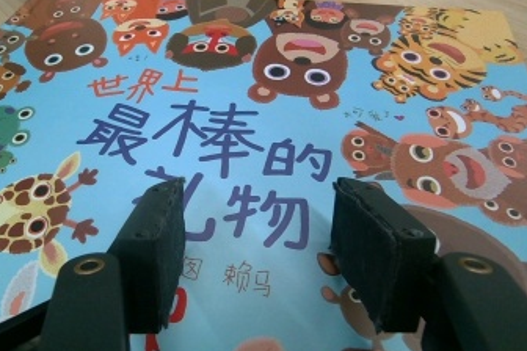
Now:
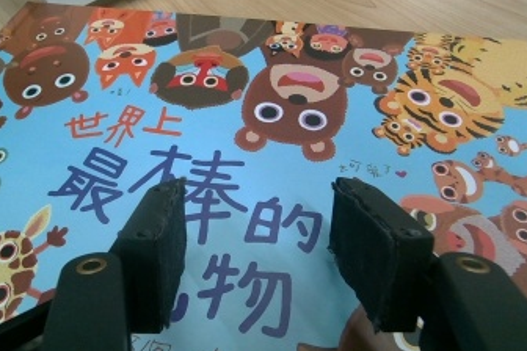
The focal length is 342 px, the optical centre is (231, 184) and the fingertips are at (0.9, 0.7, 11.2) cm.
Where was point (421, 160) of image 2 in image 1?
[416, 106]
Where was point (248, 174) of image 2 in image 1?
[262, 121]
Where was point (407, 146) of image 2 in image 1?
[403, 96]
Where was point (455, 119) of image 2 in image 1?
[444, 74]
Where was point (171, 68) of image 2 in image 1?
[184, 37]
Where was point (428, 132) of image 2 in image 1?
[421, 84]
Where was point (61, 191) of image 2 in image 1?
[89, 140]
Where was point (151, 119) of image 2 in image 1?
[169, 79]
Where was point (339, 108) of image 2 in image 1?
[341, 67]
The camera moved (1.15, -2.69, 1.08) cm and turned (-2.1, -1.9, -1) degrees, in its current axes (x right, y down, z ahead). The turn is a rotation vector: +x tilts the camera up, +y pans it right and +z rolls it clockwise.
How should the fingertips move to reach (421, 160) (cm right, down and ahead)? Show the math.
Match in image 1: (416, 106)
Lens distortion: small
With the camera's turn undone = (416, 106) rotated by (2.1, 1.9, 1) degrees = (434, 95)
Disparity in y = 95 - 160 = -65 px
Pixels from centre = 95 - 184 = -89 px
Depth = (focal length × move down - pixels from centre × move ahead) / disparity = (342 × (-2.69) - (-89) × 1.08) / (-65) = (-919.98 - (-96.12)) / (-65) = -823.86 / (-65) = 12.7 cm
Right of the camera = (x - centre x) × depth / focal length = (421 - 231) × 12.7 / 342 = 7.1 cm
Down from the camera = (y - centre y) × depth / focal length = (160 - 184) × 12.7 / 342 = -0.9 cm
From the fingertips = (right, down, depth) - fingertips = (7.1, -0.9, 12.7) - (0.9, 0.7, 11.2) = (6.2, -1.6, 1.5) cm
If I closed now, would that point be between the fingertips? no
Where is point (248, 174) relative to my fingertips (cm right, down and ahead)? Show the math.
Match in image 1: (262, 121)
Lens distortion: small
With the camera's turn undone = (262, 121) rotated by (2.1, 1.9, 1) degrees = (275, 108)
Disparity in y = 108 - 174 = -66 px
Pixels from centre = 108 - 184 = -76 px
Depth = (focal length × move down - pixels from centre × move ahead) / disparity = (342 × (-2.69) - (-76) × 1.08) / (-66) = (-919.98 - (-82.08)) / (-66) = -837.9 / (-66) = 12.7 cm
Right of the camera = (x - centre x) × depth / focal length = (248 - 231) × 12.7 / 342 = 0.6 cm
Down from the camera = (y - centre y) × depth / focal length = (174 - 184) × 12.7 / 342 = -0.4 cm
From the fingertips = (right, down, depth) - fingertips = (0.6, -0.4, 12.7) - (0.9, 0.7, 11.2) = (-0.3, -1.1, 1.5) cm
If I closed now, would that point be between the fingertips? no
